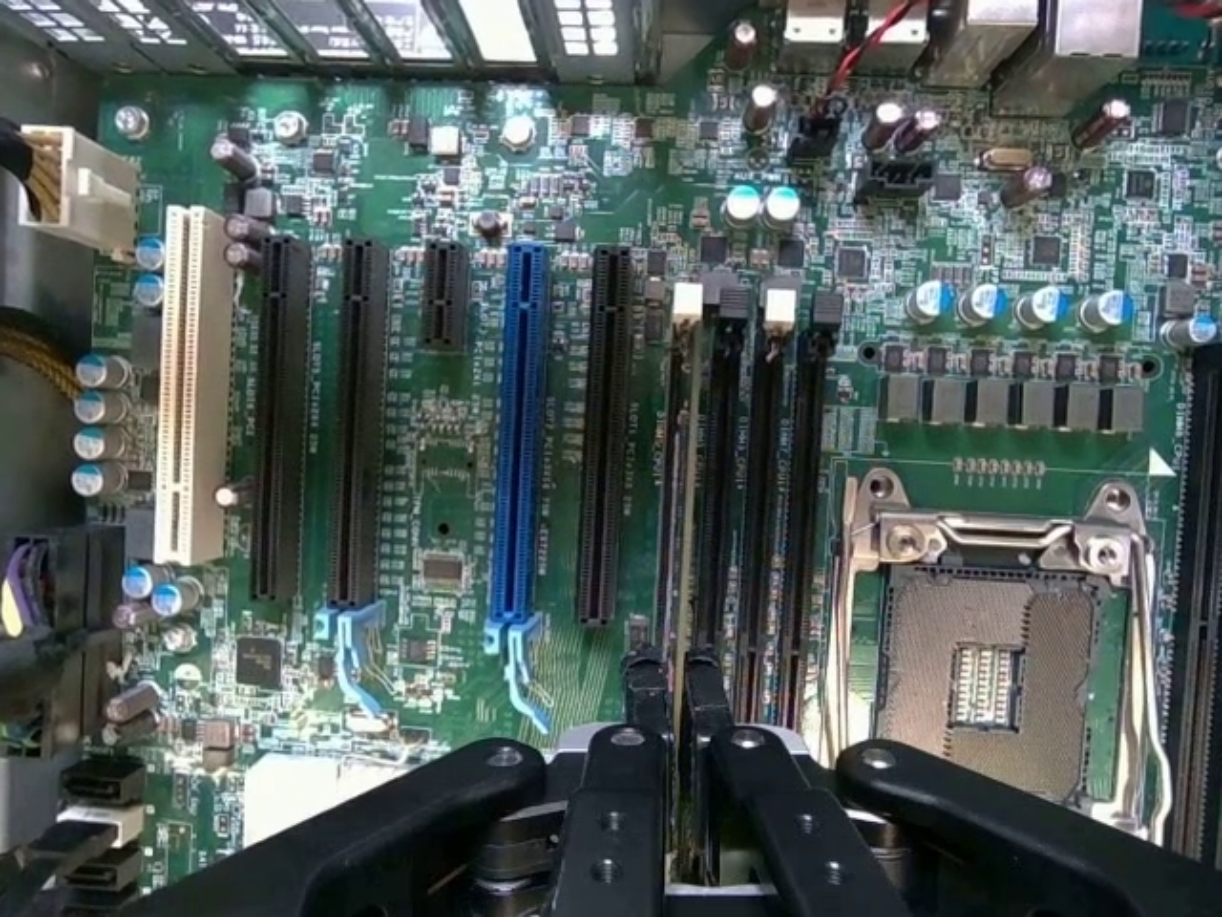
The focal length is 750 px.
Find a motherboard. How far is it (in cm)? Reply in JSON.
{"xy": [503, 386], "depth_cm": 18.2}
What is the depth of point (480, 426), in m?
0.19
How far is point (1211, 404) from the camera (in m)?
0.17
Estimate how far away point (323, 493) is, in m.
0.19
